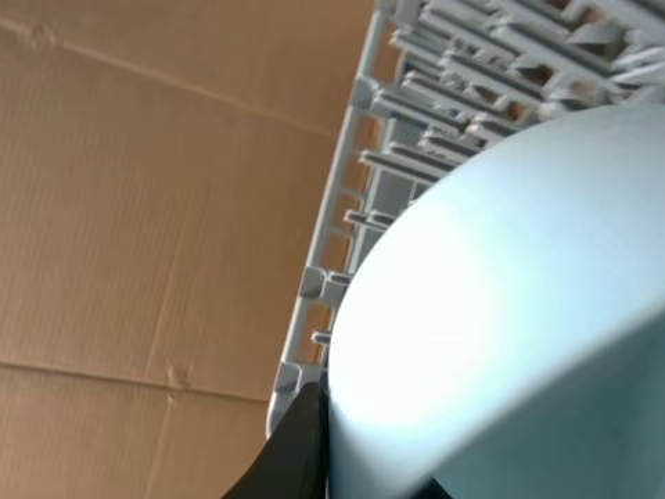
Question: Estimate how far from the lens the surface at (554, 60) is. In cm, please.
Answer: About 24.9 cm.

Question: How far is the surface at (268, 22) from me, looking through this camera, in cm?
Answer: About 57.8 cm.

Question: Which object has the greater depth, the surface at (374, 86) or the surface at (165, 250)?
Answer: The surface at (165, 250).

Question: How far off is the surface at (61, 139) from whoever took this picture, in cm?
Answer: About 52.8 cm.

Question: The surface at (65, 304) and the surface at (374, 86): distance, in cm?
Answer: About 44.8 cm.

